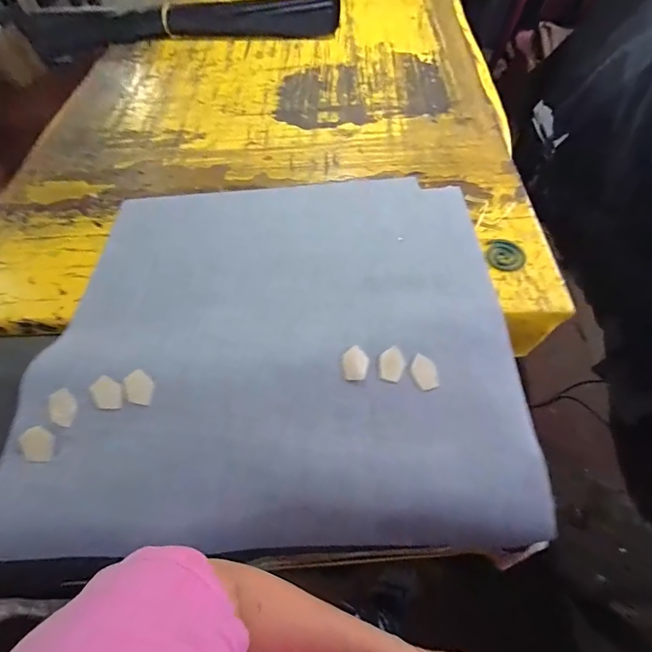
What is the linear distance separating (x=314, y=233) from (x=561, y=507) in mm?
1339

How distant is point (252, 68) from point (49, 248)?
80.9cm

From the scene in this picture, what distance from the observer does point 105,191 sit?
880 millimetres

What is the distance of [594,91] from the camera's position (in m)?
1.23

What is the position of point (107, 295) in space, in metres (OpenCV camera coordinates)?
(-0.387, -0.054, 0.655)

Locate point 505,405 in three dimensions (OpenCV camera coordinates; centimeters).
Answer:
(26.1, 11.5, 53.7)

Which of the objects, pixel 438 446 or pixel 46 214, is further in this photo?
pixel 46 214

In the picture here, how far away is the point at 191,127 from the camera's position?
1002 mm

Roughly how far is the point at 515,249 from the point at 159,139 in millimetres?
919

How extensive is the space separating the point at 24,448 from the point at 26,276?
1.322ft

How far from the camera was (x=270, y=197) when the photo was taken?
0.75 metres

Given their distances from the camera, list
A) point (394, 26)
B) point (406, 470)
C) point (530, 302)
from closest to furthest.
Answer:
1. point (406, 470)
2. point (530, 302)
3. point (394, 26)

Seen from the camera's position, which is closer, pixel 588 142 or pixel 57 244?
pixel 57 244

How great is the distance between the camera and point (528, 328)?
2.122ft

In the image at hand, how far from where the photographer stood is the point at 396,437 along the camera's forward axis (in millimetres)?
533

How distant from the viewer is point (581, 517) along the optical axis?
1256 mm

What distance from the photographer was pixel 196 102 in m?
1.05

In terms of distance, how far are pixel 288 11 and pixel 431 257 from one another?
1.11 metres

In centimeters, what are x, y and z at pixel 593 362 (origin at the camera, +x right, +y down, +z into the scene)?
(98.4, 13.4, 136.3)

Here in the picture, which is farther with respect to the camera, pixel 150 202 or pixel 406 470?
pixel 150 202

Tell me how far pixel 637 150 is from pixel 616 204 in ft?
0.60

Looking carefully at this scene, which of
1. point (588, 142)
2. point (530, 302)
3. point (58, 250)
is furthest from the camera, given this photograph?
point (588, 142)

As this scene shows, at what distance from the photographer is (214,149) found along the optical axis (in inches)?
37.76
